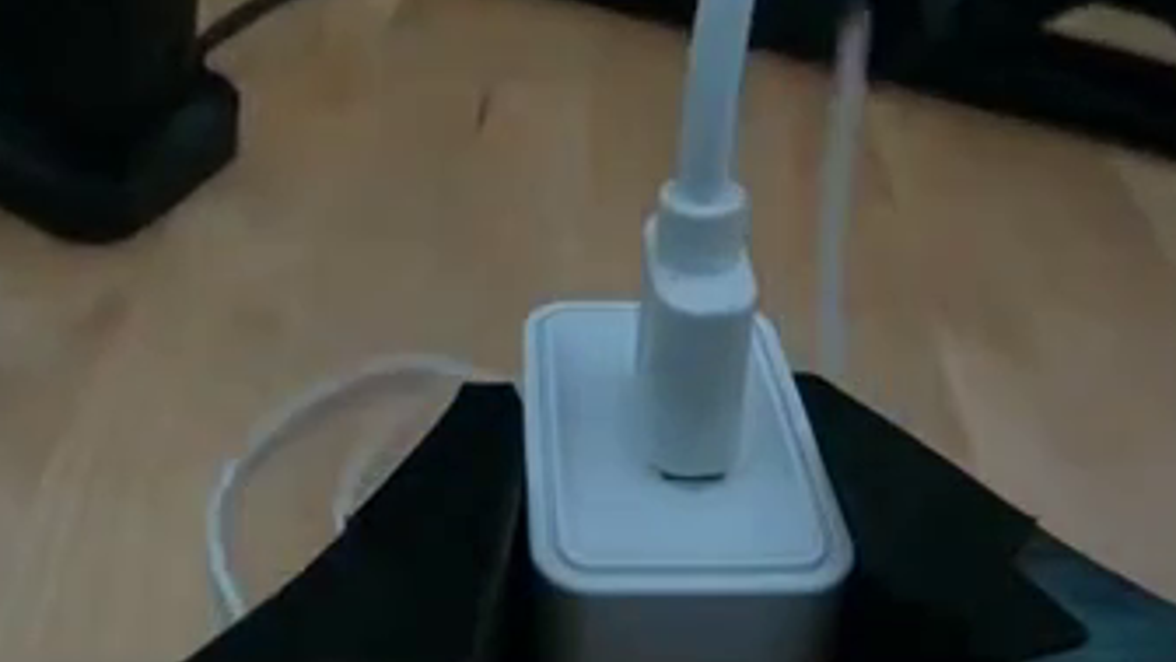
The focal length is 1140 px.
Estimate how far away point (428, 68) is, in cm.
45.0
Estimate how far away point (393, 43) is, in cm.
45.8
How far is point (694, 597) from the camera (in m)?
0.08
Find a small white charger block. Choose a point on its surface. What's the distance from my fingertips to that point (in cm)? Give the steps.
Where the fingertips would meet: pixel (642, 430), depth ≈ 11.0 cm
Small white charger block: pixel (687, 569), depth ≈ 7.9 cm
Ahead = object depth - fingertip depth = 7.9 - 11.0 = -3.1 cm
Right of the fingertips ≈ 0.0 cm
Down from the fingertips ≈ 0.4 cm
Total distance = √(ahead² + right² + down²) = √((-3.1)² + 0.0² + 0.4²) = 3.1 cm
